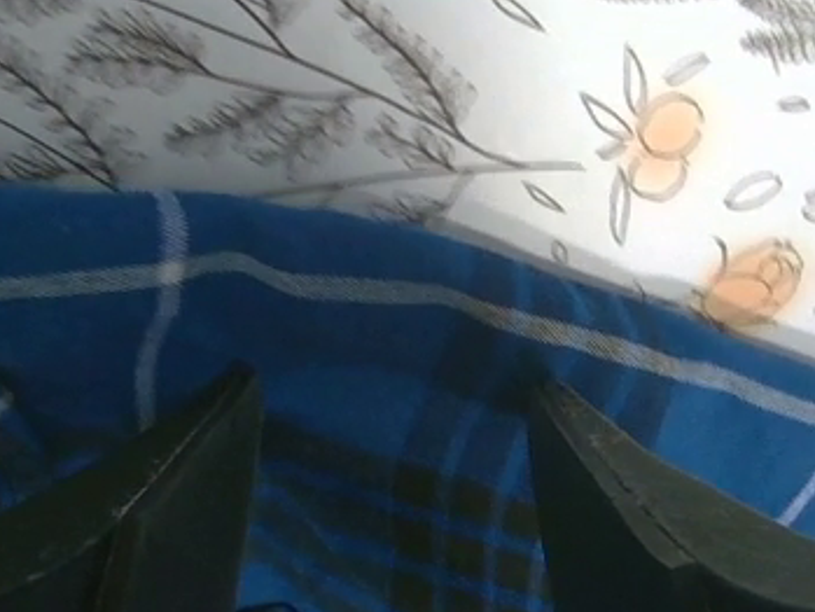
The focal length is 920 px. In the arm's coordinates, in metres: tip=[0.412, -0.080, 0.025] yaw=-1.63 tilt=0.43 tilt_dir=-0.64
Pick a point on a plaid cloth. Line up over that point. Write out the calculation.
Plaid cloth: at (374, 309)
Going straight down, the gripper lands at: (391, 401)
Gap right in the image ~ -0.002 m
Gap up in the image ~ 0.018 m
Image right, in the arm's axes = (cos(yaw), sin(yaw)) = (cos(-1.63), sin(-1.63)) = (-0.059, -0.998)
Image up, in the arm's axes = (-sin(yaw), cos(yaw)) = (0.998, -0.059)
Move = gap right * image right + gap up * image up = -0.002 * (-0.059, -0.998) + 0.018 * (0.998, -0.059) = (0.018, 0.001) m
New position = tip + move = (0.412, -0.080) + (0.018, 0.001) = (0.430, -0.079) m
Distance to move = sqrt(0.018**2 + 0.001**2) = 0.018 m
Lined up to begin with (within 0.02 m)? 0.018 < 0.02, so yes
